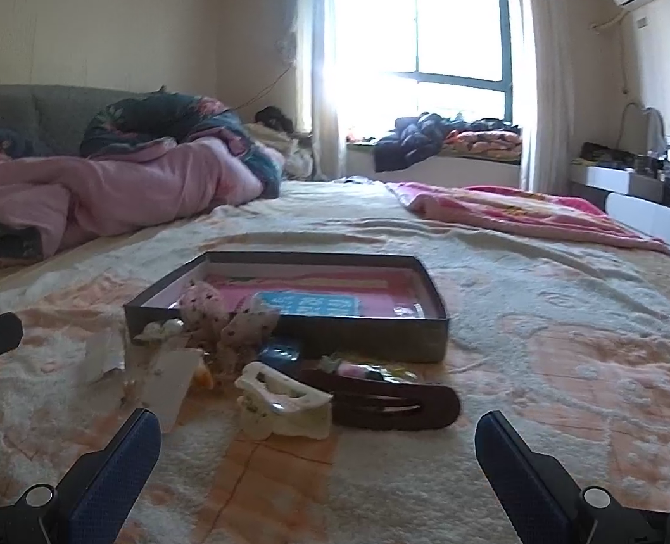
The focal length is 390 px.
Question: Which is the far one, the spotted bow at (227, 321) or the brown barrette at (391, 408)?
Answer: Between the spotted bow at (227, 321) and the brown barrette at (391, 408), the object deeper in the scene is the spotted bow.

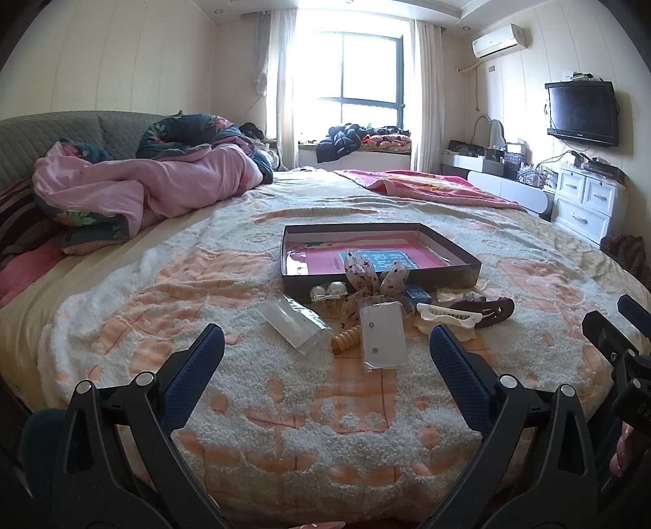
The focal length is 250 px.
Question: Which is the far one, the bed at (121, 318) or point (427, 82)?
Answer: Between the bed at (121, 318) and point (427, 82), the object deeper in the scene is point (427, 82).

